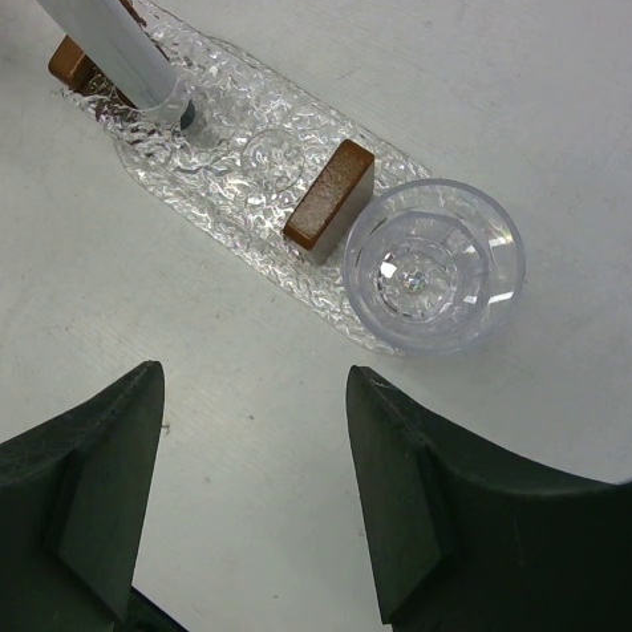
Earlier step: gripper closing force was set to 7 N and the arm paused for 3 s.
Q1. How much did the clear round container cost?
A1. The photo doesn't show what it cost, so I can't tell.

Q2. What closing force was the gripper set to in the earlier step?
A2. 7 N

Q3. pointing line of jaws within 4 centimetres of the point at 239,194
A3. Nope

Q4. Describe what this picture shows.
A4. Two dark gripper fingers reach over a pale surface where a clear round container, brown-topped blocks and a pale tube-like object sit on or beside a strip of crinkled clear material.

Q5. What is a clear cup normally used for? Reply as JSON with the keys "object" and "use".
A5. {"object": "clear cup", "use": "holding drinks"}

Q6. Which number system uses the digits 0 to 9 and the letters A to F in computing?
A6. Hexadecimal

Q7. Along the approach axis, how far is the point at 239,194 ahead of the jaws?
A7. 20.9 centimetres

